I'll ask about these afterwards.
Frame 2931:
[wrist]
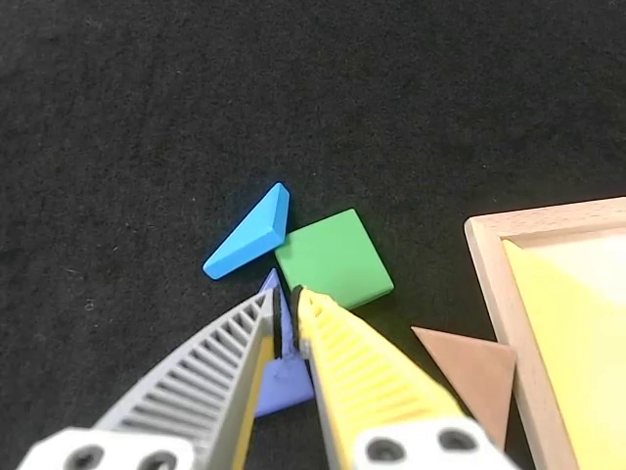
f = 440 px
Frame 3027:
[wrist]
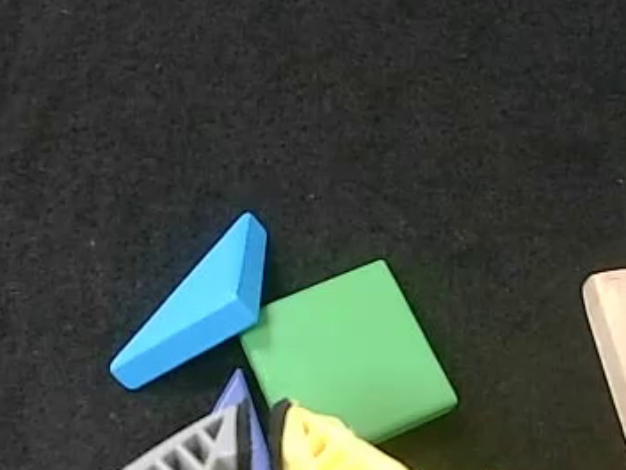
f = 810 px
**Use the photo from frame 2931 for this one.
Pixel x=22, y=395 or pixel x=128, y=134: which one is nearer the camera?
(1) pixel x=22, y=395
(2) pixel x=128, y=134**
(1)

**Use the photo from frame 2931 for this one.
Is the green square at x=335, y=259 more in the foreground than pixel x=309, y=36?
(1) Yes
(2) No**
(1)

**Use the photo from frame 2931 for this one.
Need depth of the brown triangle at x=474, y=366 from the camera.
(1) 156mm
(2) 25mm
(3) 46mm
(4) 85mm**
(1)

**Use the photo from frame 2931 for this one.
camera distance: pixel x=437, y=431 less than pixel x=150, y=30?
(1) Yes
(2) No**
(1)

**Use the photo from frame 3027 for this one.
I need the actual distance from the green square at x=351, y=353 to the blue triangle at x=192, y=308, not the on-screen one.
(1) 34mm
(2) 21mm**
(1)

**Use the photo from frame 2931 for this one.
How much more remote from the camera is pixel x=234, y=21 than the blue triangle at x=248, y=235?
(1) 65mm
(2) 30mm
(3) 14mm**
(1)

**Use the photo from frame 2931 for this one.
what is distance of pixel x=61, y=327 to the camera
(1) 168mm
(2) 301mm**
(1)

